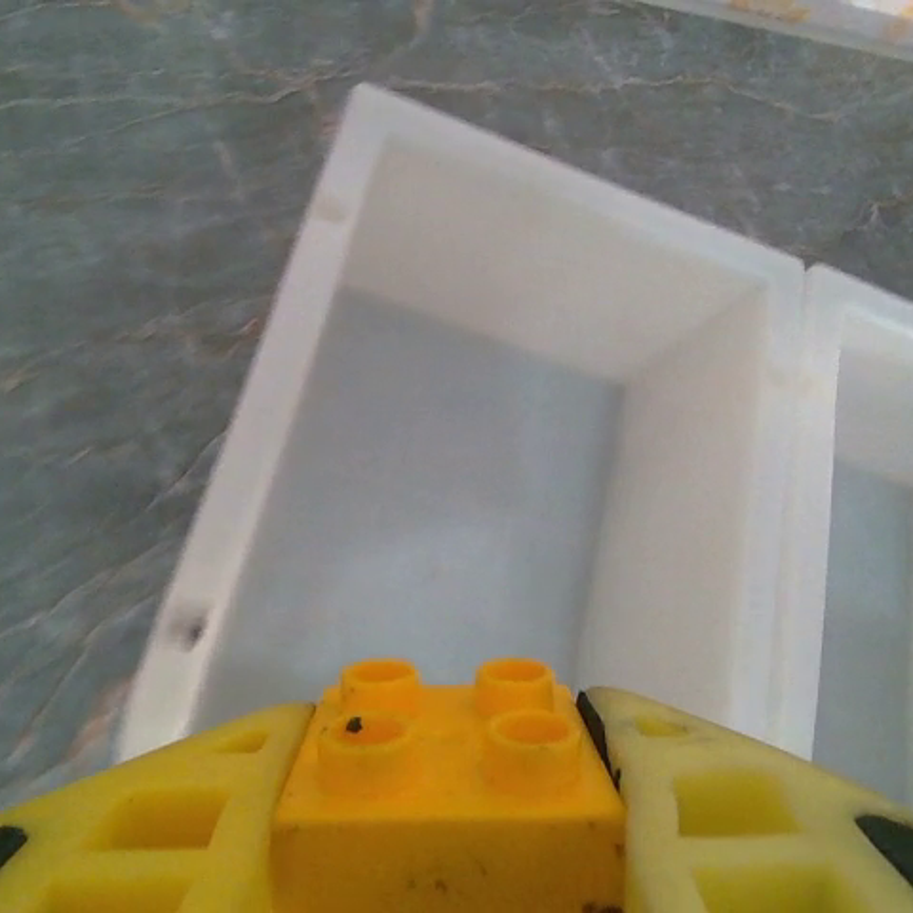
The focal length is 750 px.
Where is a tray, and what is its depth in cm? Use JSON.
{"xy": [349, 181], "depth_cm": 16.1}
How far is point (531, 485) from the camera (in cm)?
23.6
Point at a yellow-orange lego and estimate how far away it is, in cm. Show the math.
Pixel: (447, 771)
Opposite edges: (284, 786), (613, 786)
Span in the image = 613 - 284 = 329 px
Actual span ~ 3.0 cm
Depth = focal length * actual span / span in the image = 750 * 3.0 / 329 = 6.8 cm
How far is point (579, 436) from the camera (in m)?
0.245
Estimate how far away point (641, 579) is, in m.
0.202
